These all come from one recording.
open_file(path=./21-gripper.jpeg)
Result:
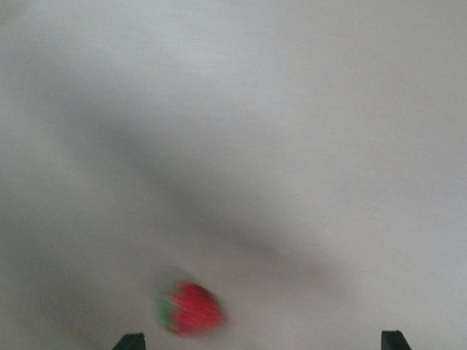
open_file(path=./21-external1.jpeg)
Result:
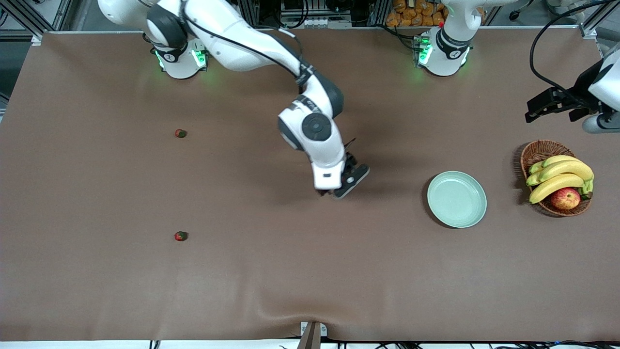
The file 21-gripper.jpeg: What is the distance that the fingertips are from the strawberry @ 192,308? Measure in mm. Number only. 87
